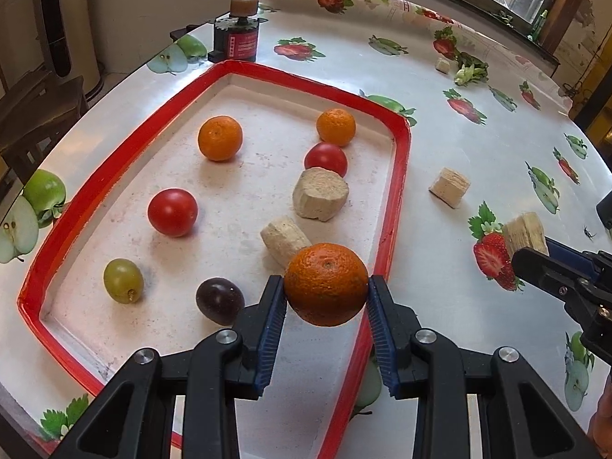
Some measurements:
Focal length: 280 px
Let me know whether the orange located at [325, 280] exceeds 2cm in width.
yes
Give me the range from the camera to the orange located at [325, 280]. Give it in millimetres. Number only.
108
